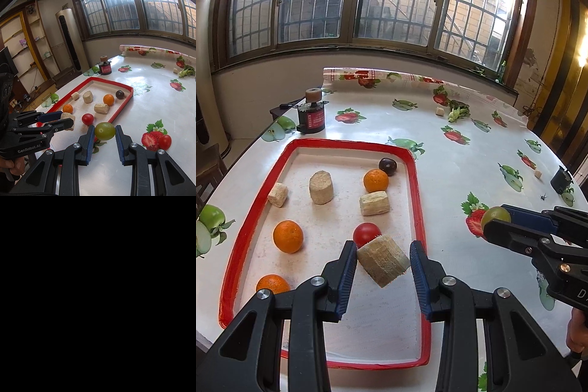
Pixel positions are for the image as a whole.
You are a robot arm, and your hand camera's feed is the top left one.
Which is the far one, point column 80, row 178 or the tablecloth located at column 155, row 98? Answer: The tablecloth located at column 155, row 98
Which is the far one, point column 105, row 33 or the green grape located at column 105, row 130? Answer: Point column 105, row 33
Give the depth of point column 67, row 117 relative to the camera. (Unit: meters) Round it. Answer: 0.18 meters
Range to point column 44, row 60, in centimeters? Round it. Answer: 167 centimeters
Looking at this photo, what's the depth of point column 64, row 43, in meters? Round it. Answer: 1.67 meters
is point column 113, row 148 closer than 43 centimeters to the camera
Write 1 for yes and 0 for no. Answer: 1
